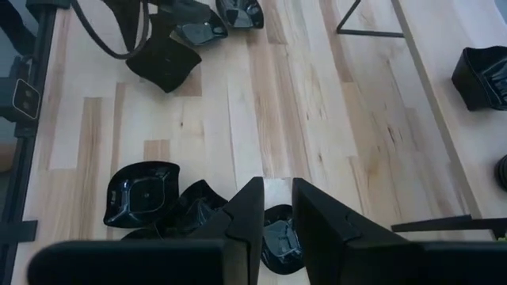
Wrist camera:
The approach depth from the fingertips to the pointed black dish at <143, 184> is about 8 inches.
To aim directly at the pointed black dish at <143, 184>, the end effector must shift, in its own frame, down.
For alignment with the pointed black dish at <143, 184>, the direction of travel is left.
